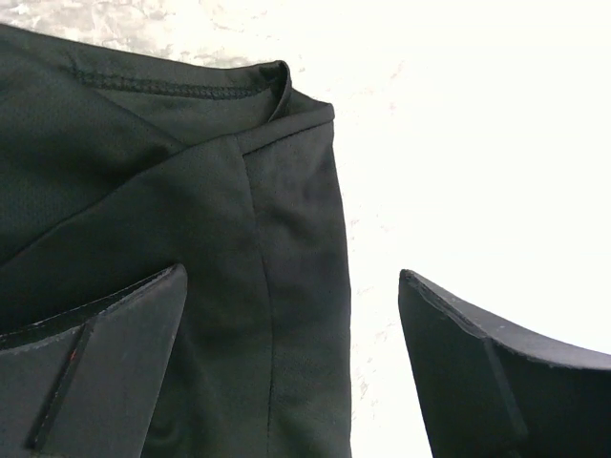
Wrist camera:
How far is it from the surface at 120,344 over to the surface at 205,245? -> 2.3 inches
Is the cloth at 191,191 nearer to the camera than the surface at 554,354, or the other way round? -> the surface at 554,354
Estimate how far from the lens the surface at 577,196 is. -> 19.5 inches
